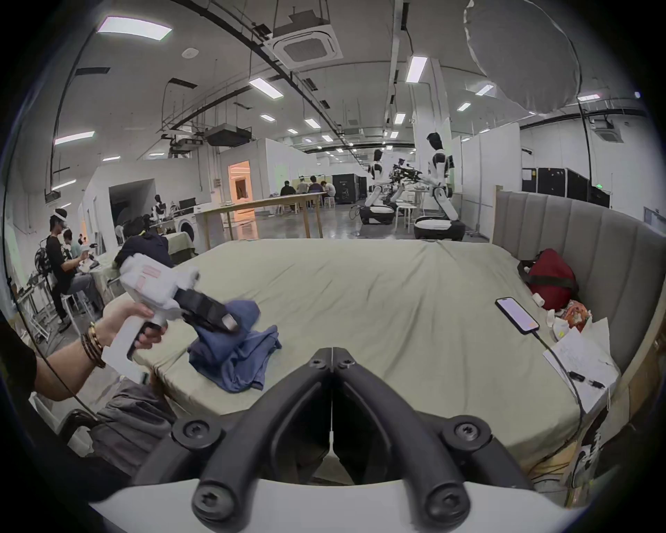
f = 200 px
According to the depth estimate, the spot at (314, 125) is 6.5 meters from the camera.
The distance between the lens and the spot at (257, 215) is 7.2 meters.
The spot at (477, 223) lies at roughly 2.8 meters from the camera.
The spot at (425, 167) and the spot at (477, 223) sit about 3.0 meters from each other.
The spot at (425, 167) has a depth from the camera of 4.9 meters.
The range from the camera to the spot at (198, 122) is 4.9 meters.
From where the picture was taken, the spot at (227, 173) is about 6.8 meters away.
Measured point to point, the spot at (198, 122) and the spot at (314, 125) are 4.6 meters apart.
